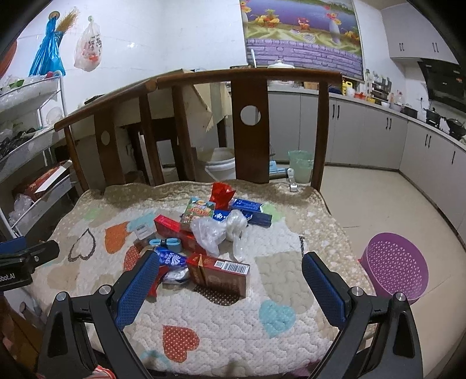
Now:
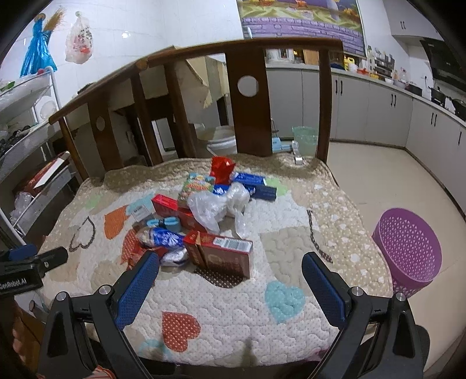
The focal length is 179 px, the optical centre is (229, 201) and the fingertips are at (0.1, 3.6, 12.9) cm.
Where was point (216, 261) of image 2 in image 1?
[215, 281]
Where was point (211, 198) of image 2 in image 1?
[212, 223]
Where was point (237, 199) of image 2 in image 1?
[236, 225]
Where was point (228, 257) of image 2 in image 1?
[227, 278]
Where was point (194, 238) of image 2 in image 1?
[196, 260]
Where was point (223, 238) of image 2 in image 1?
[223, 261]
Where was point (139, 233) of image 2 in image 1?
[141, 251]
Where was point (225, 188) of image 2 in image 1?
[225, 214]
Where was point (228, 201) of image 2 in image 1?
[227, 227]
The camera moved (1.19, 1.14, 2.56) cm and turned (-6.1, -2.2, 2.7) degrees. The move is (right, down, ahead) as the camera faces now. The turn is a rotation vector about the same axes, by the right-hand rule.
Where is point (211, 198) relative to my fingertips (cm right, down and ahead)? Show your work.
In image 1: (212, 223)
Lens distortion: small
With the camera's turn undone = (212, 223) rotated by (6.1, 2.2, -2.7) degrees = (220, 204)
Parallax in x = 220 - 211 = 9 px, too small to triangulate
Estimated depth ≈ 26.9 cm
Right of the camera = (x - centre x) * depth / focal length = (211 - 229) * 26.9 / 179 = -2.7 cm
Down from the camera = (y - centre y) * depth / focal length = (198 - 201) * 26.9 / 179 = -0.5 cm
Offset = (right, down, depth) - fingertips = (-2.7, -0.5, 26.9) - (0.1, 3.6, 12.9) = (-2.8, -4.1, 14.0) cm
Between the fingers? no
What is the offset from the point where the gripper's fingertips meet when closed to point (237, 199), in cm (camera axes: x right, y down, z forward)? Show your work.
In image 1: (236, 225)
Lens distortion: small
With the camera's turn undone = (236, 225) rotated by (6.1, 2.2, -2.7) degrees = (243, 205)
Parallax in x = 243 - 237 = 6 px, too small to triangulate
Estimated depth ≈ 28.7 cm
Right of the camera = (x - centre x) * depth / focal length = (237 - 229) * 28.7 / 179 = 1.3 cm
Down from the camera = (y - centre y) * depth / focal length = (199 - 201) * 28.7 / 179 = -0.3 cm
Offset = (right, down, depth) - fingertips = (1.3, -0.3, 28.7) - (0.1, 3.6, 12.9) = (1.2, -3.9, 15.8) cm
Between the fingers? no
